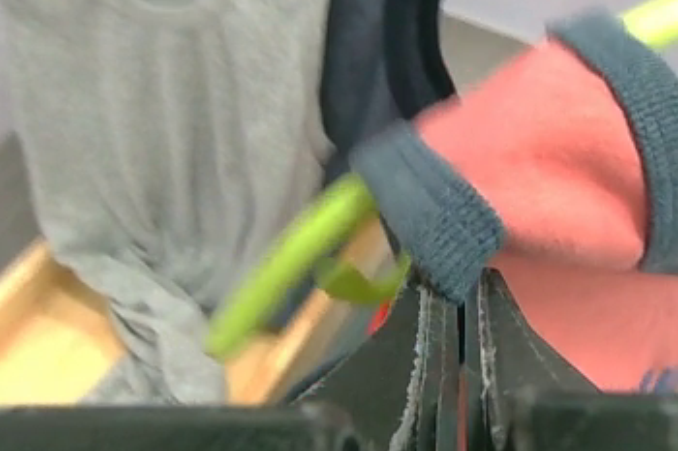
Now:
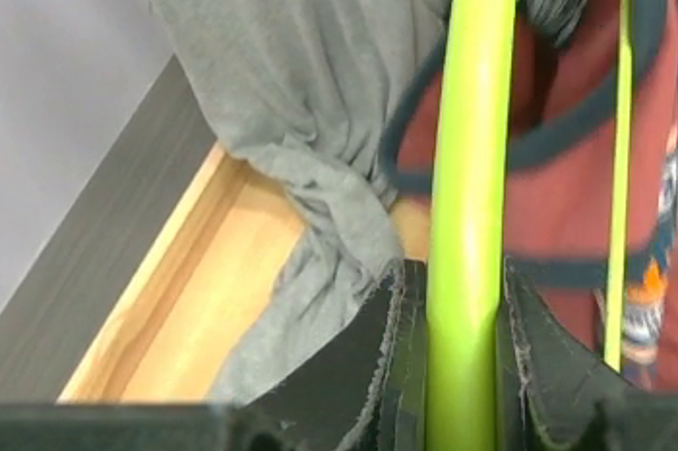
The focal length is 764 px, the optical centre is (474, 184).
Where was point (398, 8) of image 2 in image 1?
[284, 150]
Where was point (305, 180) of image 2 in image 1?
[134, 301]
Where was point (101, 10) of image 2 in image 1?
out of view
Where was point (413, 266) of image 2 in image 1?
on the gripper
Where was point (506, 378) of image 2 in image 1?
on the gripper
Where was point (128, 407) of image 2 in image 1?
on the gripper
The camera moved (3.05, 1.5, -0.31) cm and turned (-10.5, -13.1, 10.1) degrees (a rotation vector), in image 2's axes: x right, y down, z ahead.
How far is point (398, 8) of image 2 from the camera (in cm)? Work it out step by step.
Match in image 1: (284, 150)
Lens distortion: small
Corrected for the turn = (284, 150) rotated by (10.5, 13.1, -10.1) degrees = (445, 29)
Disparity in x = 445 - 398 = 47 px
Pixels from centre = 445 - 474 = -29 px
Depth = (focal length * move right - pixels from centre * move ahead) / disparity = (764 * 3.05 - (-29) * (-0.31)) / 47 = (2330.2 - 8.99) / 47 = 2321.21 / 47 = 49.4 cm
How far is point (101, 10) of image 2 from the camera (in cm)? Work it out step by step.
Match in image 1: out of view, so can't triangulate
Depth: about 72.5 cm
